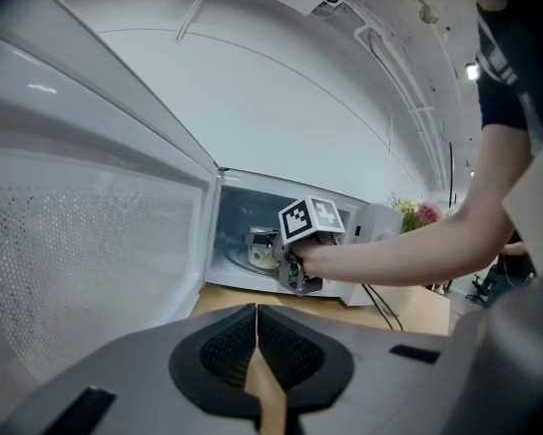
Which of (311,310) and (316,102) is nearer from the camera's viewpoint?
(311,310)

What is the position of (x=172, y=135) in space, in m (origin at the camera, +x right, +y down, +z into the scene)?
(-0.075, -0.065, 0.096)

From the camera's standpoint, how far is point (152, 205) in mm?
102

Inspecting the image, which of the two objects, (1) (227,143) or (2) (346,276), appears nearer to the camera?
(2) (346,276)

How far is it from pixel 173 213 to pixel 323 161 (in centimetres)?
118.2

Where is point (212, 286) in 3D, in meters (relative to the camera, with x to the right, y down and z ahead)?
(-0.132, 0.155, 0.301)

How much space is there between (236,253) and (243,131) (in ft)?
2.49

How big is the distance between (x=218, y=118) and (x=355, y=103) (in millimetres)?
1640

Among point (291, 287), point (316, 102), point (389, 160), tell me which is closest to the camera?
point (291, 287)

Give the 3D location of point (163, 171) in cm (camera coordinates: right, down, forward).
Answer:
(-8.7, -3.9, 10.3)

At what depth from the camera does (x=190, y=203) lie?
7.31 inches

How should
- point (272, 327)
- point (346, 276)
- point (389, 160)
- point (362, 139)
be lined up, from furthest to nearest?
point (389, 160) → point (362, 139) → point (346, 276) → point (272, 327)

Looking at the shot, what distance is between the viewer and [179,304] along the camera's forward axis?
0.541ft

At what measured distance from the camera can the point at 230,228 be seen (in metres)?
0.53

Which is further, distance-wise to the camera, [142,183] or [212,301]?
[212,301]

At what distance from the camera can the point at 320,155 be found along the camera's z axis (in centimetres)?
110.9

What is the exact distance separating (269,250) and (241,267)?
74 mm

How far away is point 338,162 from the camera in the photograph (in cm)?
120.5

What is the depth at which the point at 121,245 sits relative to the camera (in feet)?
0.23

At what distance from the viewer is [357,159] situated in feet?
4.62

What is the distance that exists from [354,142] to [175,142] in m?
1.82

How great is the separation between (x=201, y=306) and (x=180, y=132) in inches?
10.76

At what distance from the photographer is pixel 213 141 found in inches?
30.36
